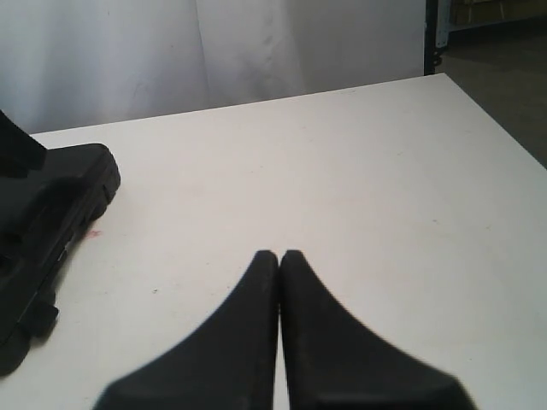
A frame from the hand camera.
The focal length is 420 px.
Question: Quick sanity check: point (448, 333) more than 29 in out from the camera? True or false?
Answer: false

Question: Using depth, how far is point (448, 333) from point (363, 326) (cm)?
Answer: 26 cm

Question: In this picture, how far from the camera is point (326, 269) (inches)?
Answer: 14 in

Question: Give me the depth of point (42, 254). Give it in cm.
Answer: 37 cm

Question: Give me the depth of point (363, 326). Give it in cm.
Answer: 8 cm

